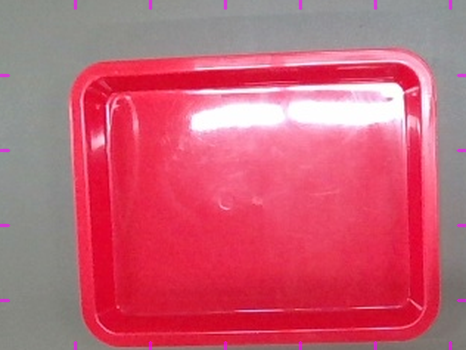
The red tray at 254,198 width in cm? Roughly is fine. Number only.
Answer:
33
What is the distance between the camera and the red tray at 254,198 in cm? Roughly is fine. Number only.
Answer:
55
